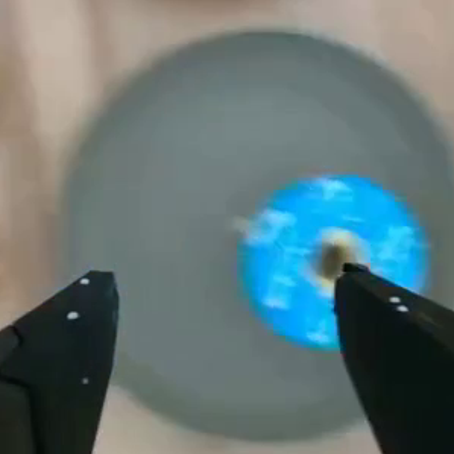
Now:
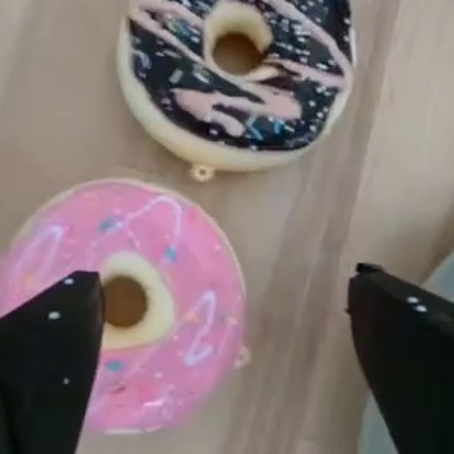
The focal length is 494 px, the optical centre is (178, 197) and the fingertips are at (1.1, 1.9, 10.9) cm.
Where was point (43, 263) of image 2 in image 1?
out of view
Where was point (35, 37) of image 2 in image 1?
out of view
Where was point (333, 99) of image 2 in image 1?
out of view
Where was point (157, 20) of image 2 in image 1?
out of view
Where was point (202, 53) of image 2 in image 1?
out of view
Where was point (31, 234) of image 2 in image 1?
out of view
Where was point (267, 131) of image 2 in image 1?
out of view
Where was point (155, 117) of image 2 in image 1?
out of view
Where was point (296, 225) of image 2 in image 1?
[8, 172]
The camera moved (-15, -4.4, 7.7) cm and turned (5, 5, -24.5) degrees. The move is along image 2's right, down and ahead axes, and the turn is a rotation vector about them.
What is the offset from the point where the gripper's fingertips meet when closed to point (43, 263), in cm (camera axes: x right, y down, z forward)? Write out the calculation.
Match in image 1: out of view, so can't triangulate
Estimated depth ~ 15.1 cm
Right of the camera = (x - centre x) * depth / focal length = (43 - 178) * 15.1 / 494 = -4.1 cm
Down from the camera = (y - centre y) * depth / focal length = (263 - 197) * 15.1 / 494 = 2.0 cm
Offset = (right, down, depth) - fingertips = (-4.1, 2.0, 15.1) - (1.1, 1.9, 10.9) = (-5.2, 0.1, 4.2) cm
If I closed now, would that point be between the fingertips? no
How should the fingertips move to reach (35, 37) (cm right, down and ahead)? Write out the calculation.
Match in image 1: out of view, so can't triangulate
Estimated depth ~ 18.6 cm
Right of the camera = (x - centre x) * depth / focal length = (35 - 178) * 18.6 / 494 = -5.4 cm
Down from the camera = (y - centre y) * depth / focal length = (37 - 197) * 18.6 / 494 = -6.0 cm
Offset = (right, down, depth) - fingertips = (-5.4, -6.0, 18.6) - (1.1, 1.9, 10.9) = (-6.5, -7.9, 7.7) cm
If I closed now, would that point be between the fingertips? no
